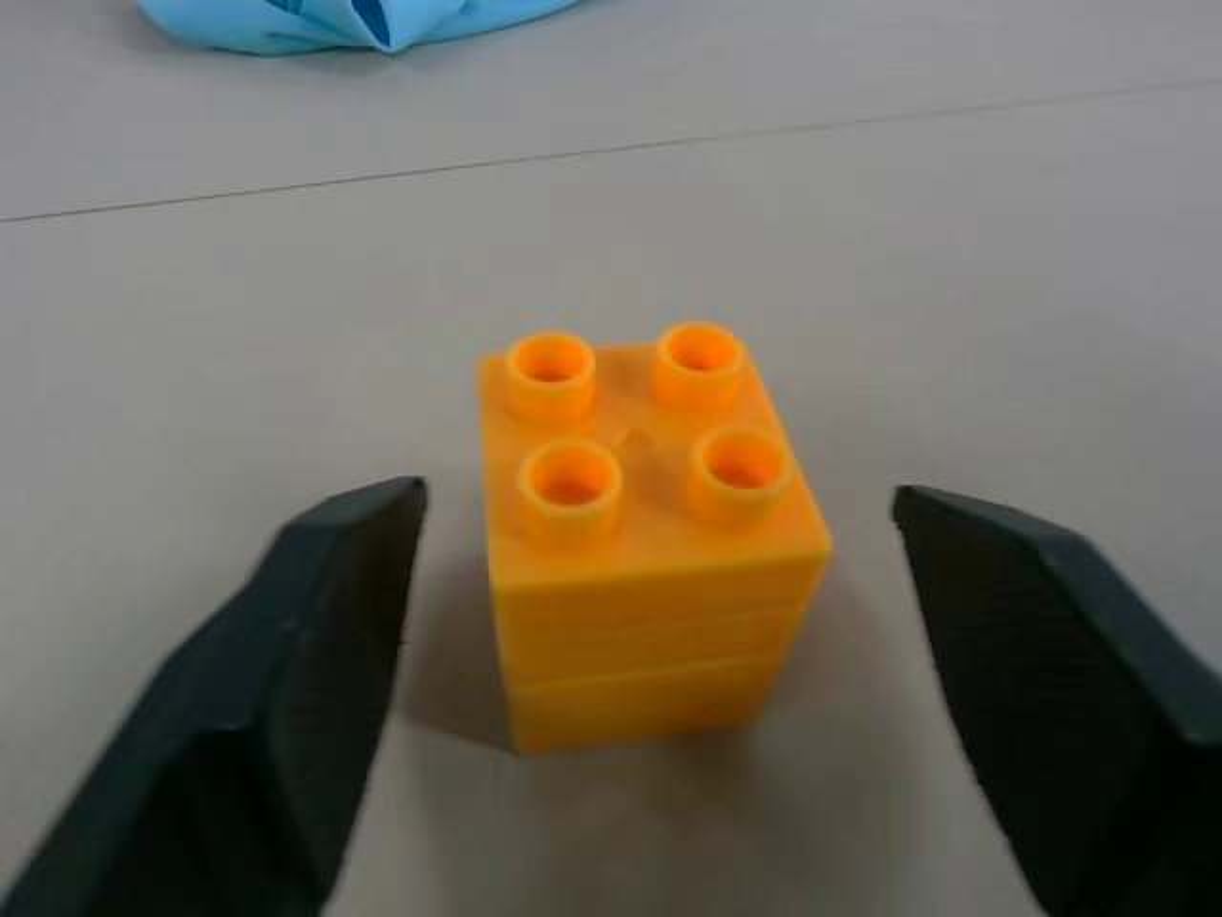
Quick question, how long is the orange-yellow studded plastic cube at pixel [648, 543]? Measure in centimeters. 5.0 centimeters
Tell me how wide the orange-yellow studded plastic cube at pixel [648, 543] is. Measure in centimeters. 3.4 centimeters
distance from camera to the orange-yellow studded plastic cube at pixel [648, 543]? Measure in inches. 3.0 inches
